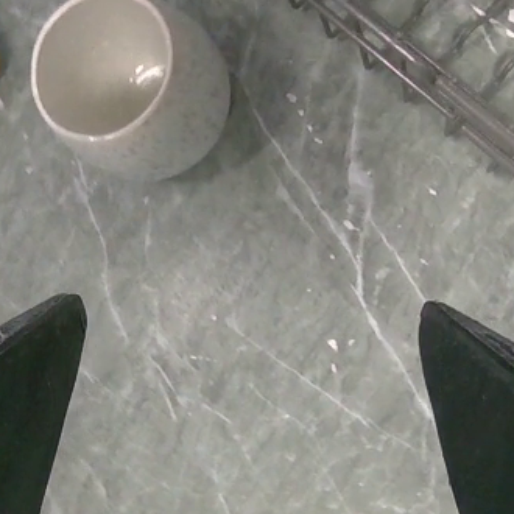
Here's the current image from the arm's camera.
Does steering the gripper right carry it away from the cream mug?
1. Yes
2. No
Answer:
1
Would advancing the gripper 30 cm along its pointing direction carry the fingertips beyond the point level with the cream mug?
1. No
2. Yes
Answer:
2
